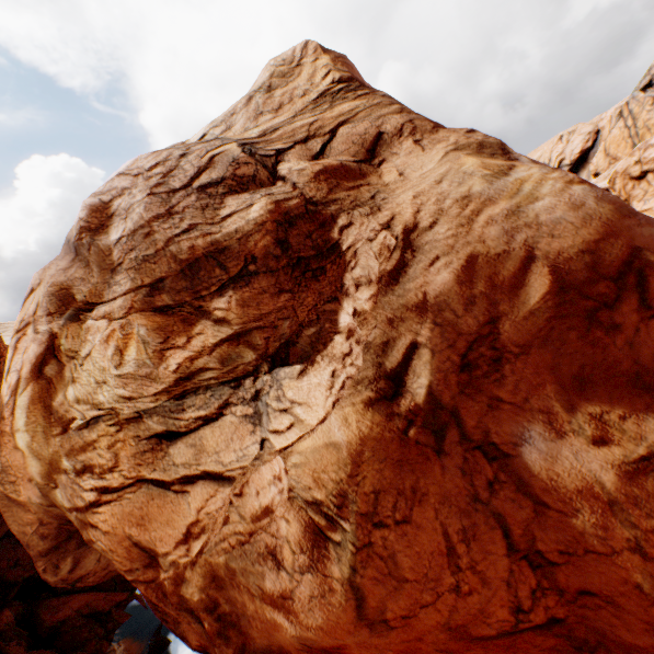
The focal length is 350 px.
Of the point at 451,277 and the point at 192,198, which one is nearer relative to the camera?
the point at 451,277

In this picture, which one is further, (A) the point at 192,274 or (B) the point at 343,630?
(A) the point at 192,274

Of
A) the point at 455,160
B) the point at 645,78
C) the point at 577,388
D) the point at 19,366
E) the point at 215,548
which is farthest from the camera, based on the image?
the point at 645,78

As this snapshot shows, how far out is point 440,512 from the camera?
8.07 m

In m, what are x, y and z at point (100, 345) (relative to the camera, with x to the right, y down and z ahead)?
(-7.86, 0.62, 12.12)

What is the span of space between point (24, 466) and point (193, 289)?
8.50m

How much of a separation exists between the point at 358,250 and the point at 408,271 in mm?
1656

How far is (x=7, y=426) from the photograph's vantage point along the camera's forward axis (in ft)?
41.7

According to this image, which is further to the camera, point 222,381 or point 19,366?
point 19,366

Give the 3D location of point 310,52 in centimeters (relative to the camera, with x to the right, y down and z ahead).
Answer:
(-90, -1501, 1876)

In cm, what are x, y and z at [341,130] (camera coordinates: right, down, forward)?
(58, -810, 1427)

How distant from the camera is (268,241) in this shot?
35.8 feet

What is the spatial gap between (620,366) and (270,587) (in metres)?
9.78

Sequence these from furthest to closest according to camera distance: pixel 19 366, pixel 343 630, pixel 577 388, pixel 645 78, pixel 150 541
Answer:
1. pixel 645 78
2. pixel 19 366
3. pixel 150 541
4. pixel 577 388
5. pixel 343 630

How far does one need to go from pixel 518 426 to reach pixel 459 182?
273 inches

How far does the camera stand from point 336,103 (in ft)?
52.7

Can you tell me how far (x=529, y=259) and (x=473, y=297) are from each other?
1573 mm

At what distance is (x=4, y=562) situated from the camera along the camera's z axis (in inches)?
1170

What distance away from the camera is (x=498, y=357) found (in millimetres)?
8766

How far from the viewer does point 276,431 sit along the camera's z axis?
9.14 meters

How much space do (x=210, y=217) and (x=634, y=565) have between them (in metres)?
14.5

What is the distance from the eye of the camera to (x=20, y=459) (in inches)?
483

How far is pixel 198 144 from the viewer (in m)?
14.7
